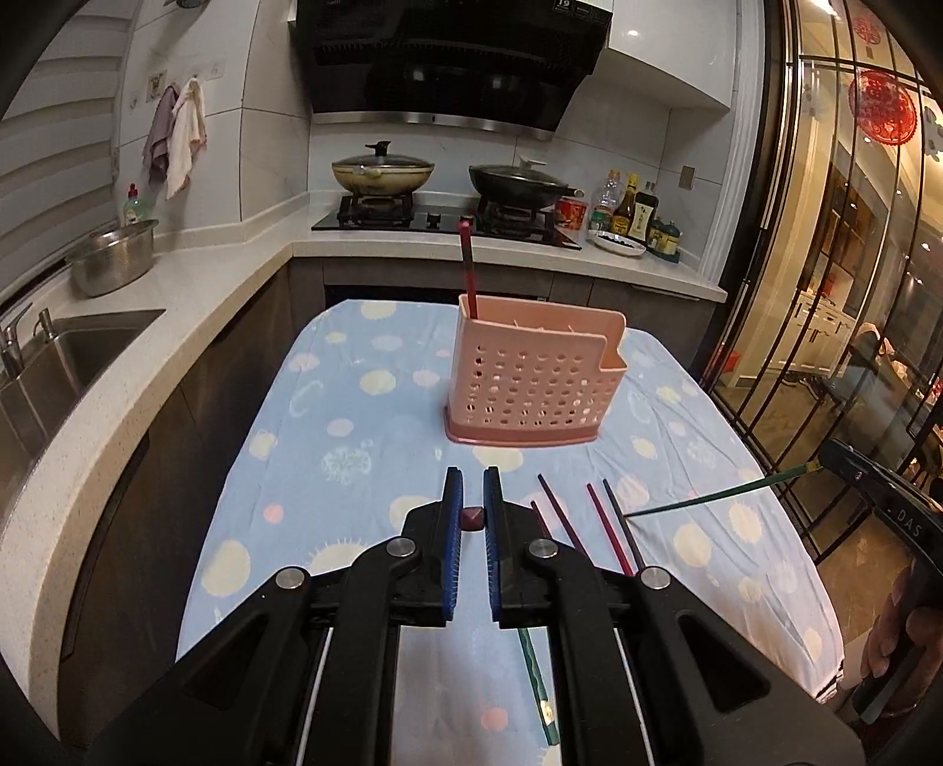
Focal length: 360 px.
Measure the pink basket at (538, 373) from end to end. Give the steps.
Real size: about 15.9 cm
Edges: (529, 446), (546, 303)
Apparent size = sqrt((546 - 529)^2 + (446 - 303)^2) = 144 px
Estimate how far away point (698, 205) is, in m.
1.053
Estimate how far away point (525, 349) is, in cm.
32.8
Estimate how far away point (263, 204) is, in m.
0.816
